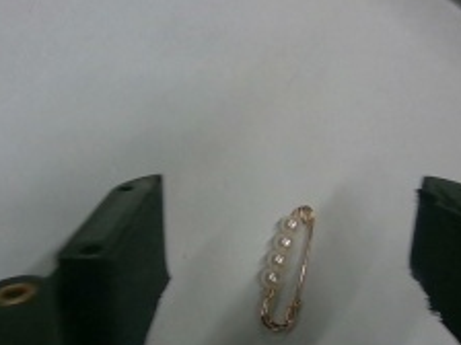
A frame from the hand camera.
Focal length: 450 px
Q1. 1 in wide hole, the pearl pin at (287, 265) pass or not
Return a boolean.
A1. true

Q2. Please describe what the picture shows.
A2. The picture shows a gold-coloured safety pin decorated with pearl-like beads lying on a plain pale surface, with dark gripper fingers visible at the left and right edges.

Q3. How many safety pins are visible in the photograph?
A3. There is one safety pin visible.

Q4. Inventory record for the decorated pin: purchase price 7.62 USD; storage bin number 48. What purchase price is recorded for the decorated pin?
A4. The recorded purchase price is 7.62 USD.

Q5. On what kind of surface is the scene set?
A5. A plain, light grey surface.

